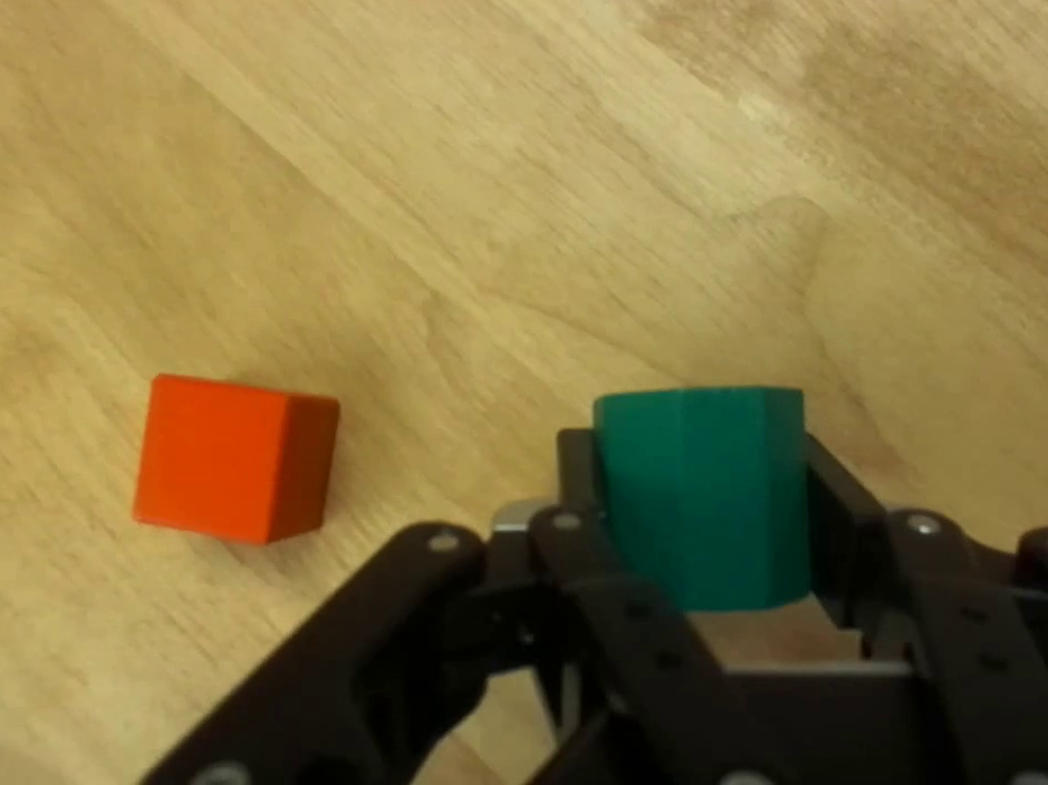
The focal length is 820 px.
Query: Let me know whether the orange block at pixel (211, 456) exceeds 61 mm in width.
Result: no
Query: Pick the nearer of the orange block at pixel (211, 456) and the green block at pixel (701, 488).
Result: the green block
